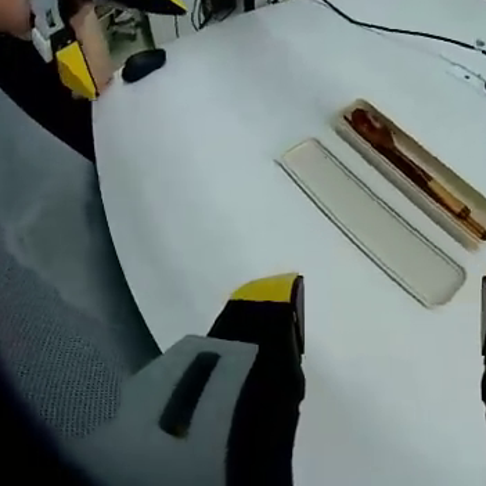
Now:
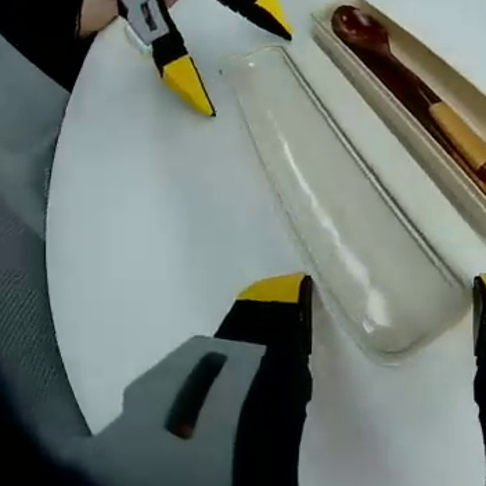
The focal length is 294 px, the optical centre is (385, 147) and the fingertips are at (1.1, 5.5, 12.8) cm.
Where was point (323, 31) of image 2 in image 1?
[344, 128]
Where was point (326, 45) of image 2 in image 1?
[348, 138]
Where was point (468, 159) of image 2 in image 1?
[451, 209]
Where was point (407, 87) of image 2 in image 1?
[411, 170]
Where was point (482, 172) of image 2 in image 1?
[459, 214]
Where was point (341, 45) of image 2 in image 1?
[359, 138]
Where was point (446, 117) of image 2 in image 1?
[437, 188]
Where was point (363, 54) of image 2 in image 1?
[377, 146]
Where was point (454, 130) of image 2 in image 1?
[442, 195]
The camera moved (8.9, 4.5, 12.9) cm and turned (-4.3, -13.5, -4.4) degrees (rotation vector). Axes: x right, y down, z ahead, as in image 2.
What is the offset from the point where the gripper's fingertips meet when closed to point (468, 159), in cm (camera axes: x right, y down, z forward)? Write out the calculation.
Match in image 1: (451, 209)
Lens distortion: small
With the camera's turn undone = (451, 209) rotated by (4.3, 13.5, 4.4) degrees = (523, 198)
Shift in x = 523 - 468 = 55 px
Pixels from centre = 523 - 385 = 138 px
Depth = (focal length * move right - pixels from centre * move ahead) / shift = (294 * 8.9 - 138 * 12.9) / 55 = (2616.6 - 1780.2) / 55 = 836.4 / 55 = 15.2 cm
Right of the camera ≈ 4.5 cm
Down from the camera ≈ 0.7 cm
Offset = (right, down, depth) - fingertips = (4.5, 0.7, 15.2) - (1.1, 5.5, 12.8) = (3.4, -4.8, 2.4) cm
Between the fingers? no
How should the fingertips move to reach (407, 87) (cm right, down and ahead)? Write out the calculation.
Match in image 1: (411, 170)
Lens distortion: small
With the camera's turn undone = (411, 170) rotated by (4.3, 13.5, 4.4) degrees = (482, 153)
Shift in x = 482 - 407 = 75 px
Pixels from centre = 482 - 385 = 97 px
Depth = (focal length * move right - pixels from centre * move ahead) / shift = (294 * 8.9 - 97 * 12.9) / 75 = (2616.6 - 1251.3) / 75 = 1365.3 / 75 = 18.2 cm
Right of the camera = (x - centre x) * depth / focal length = (407 - 385) * 18.2 / 294 = 1.4 cm
Down from the camera = (y - centre y) * depth / focal length = (87 - 147) * 18.2 / 294 = -3.7 cm
Offset = (right, down, depth) - fingertips = (1.4, -3.7, 18.2) - (1.1, 5.5, 12.8) = (0.3, -9.2, 5.4) cm
Between the fingers? no
